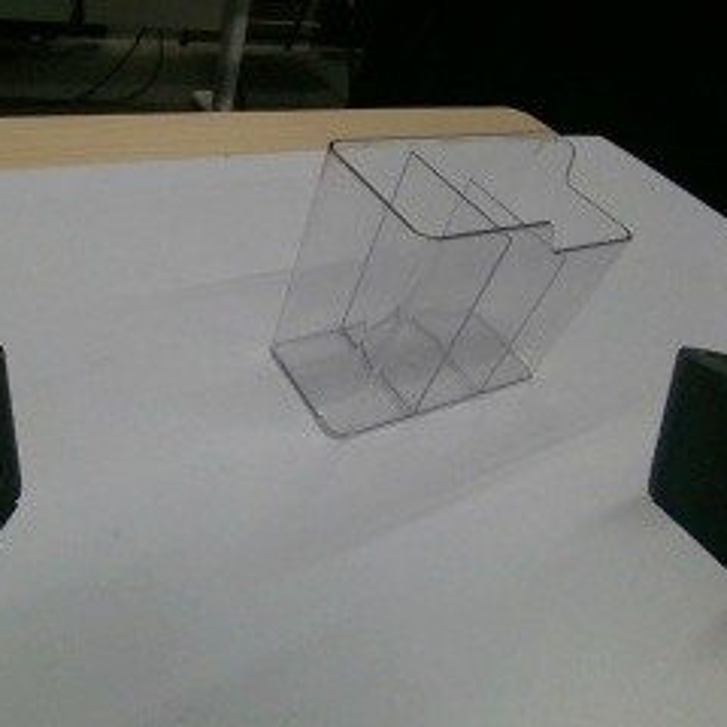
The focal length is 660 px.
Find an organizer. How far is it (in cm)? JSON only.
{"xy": [458, 246], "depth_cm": 21.3}
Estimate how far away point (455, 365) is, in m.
0.275
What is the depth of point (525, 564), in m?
0.249
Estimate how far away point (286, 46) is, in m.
2.350
